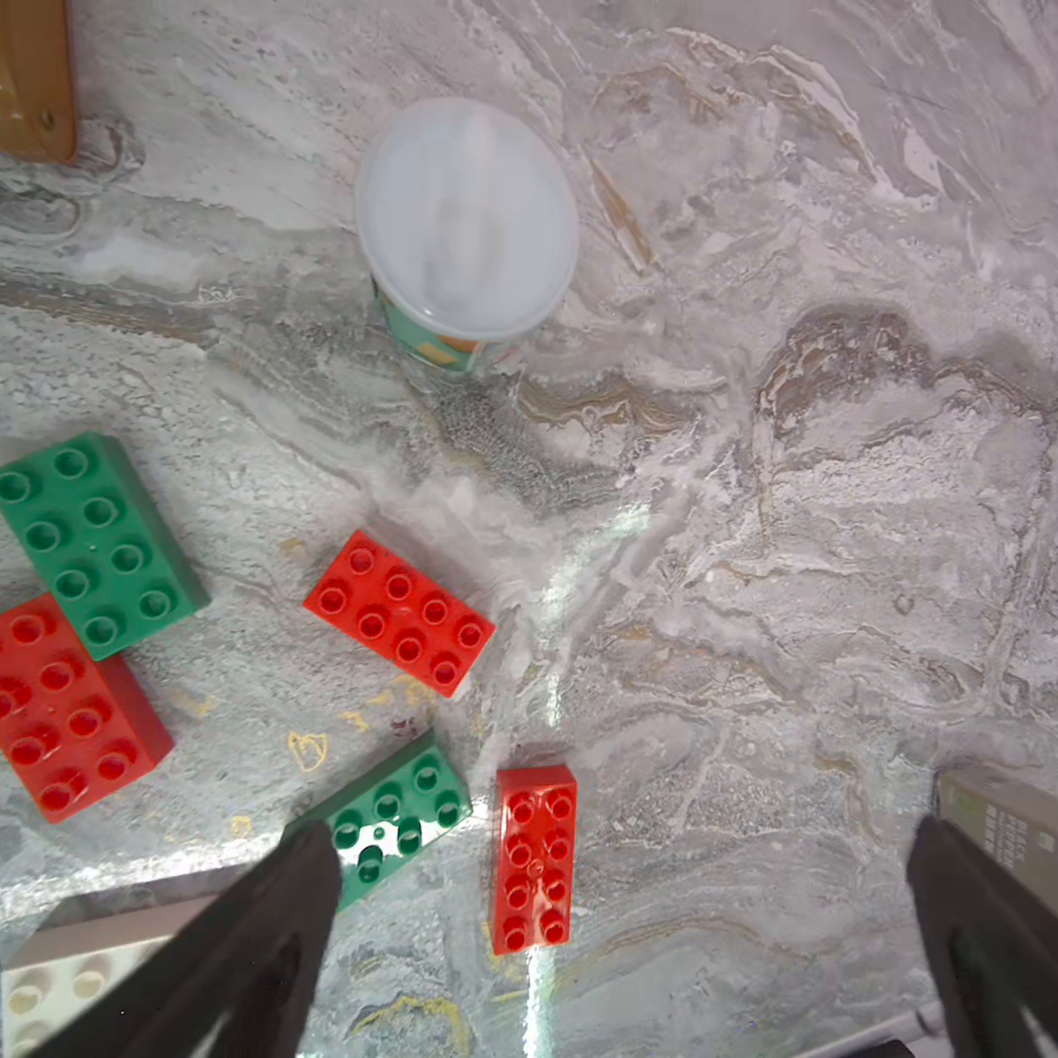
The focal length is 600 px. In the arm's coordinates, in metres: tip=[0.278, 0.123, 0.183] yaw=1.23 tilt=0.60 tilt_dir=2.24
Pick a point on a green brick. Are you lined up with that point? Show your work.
Green brick: pixel (405, 807)
Spot straight below the gripper: (486, 656)
Error right in the picture: about -0.033 m
Error up in the picture: about -0.049 m
Picture right, in the arm's axes = (cos(yaw), sin(yaw)) = (cos(1.23), sin(1.23)) = (0.334, 0.942)
Picture up, in the arm's axes = (-sin(yaw), cos(yaw)) = (-0.942, 0.334)
Move = error right * picture right + error up * picture up = -0.033 * (0.334, 0.942) + (-0.049) * (-0.942, 0.334) = (0.035, -0.047) m
Goal = tip + move = (0.278, 0.123) + (0.035, -0.047) = (0.313, 0.076) m
Distance to move = sqrt(0.035^2 + (-0.047)^2) = 0.059 m
Lined up (within 0.02 m)? 0.059 >= 0.02, so no
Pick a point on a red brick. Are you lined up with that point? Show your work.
Red brick: pixel (535, 862)
Spot straight below the gripper: (486, 656)
Error right in the picture: about 0.019 m
Error up in the picture: about -0.077 m
Picture right, in the arm's axes = (cos(yaw), sin(yaw)) = (cos(1.23), sin(1.23)) = (0.334, 0.942)
Picture up, in the arm's axes = (-sin(yaw), cos(yaw)) = (-0.942, 0.334)
Move = error right * picture right + error up * picture up = 0.019 * (0.334, 0.942) + (-0.077) * (-0.942, 0.334) = (0.079, -0.008) m
Goal = tip + move = (0.278, 0.123) + (0.079, -0.008) = (0.357, 0.115) m
Distance to move = sqrt(0.079^2 + (-0.008)^2) = 0.079 m
Lined up (within 0.02 m)? 0.079 >= 0.02, so no
